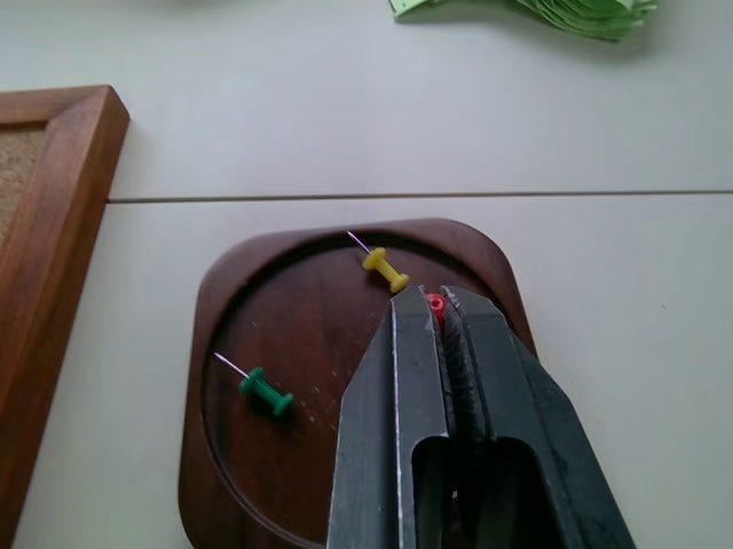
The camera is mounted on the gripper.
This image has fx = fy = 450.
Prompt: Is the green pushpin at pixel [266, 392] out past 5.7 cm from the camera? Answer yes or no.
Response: Yes

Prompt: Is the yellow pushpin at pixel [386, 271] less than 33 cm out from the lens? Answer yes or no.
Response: Yes

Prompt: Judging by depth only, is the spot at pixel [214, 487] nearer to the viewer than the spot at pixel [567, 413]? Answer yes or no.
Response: No

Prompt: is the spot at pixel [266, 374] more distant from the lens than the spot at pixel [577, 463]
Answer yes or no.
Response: Yes

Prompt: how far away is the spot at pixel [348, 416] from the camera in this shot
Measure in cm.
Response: 6 cm

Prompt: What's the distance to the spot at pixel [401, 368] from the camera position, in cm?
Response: 6 cm

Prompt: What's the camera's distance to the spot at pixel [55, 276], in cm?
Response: 14 cm

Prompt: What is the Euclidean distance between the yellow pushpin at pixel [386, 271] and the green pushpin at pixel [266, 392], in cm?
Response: 5 cm

